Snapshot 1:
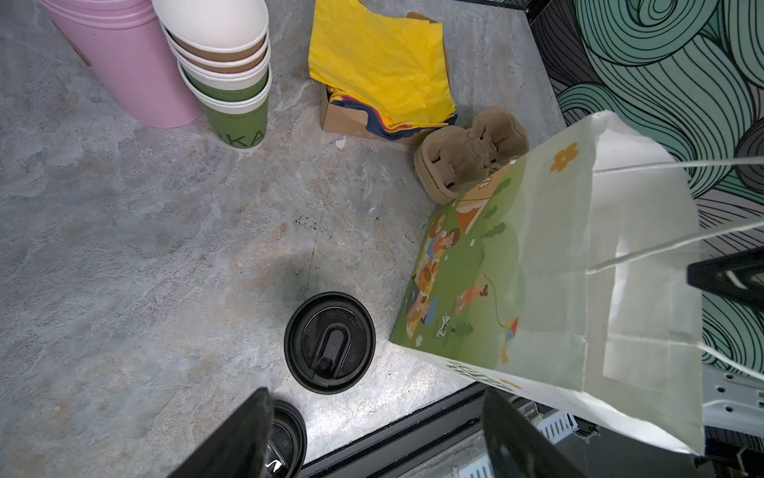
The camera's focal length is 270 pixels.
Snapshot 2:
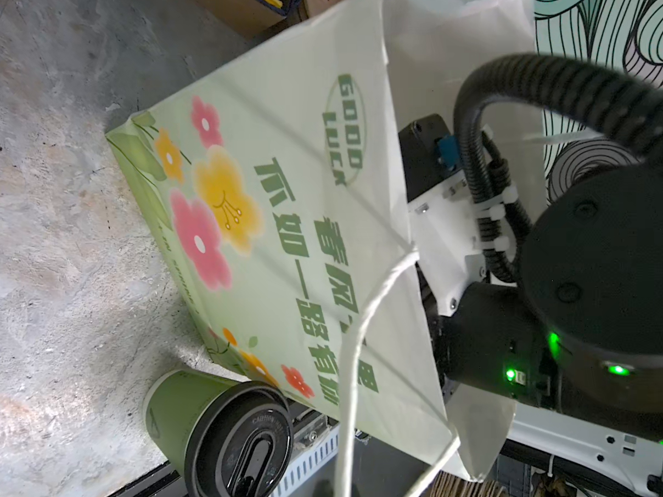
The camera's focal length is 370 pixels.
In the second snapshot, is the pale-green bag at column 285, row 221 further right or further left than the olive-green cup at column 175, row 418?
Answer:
right
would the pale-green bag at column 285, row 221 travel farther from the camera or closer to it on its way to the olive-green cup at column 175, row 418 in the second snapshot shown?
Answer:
farther
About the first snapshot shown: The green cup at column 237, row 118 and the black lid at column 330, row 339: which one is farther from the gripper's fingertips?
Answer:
green cup
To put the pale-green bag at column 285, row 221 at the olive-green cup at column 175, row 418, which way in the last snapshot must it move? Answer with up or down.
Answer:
down
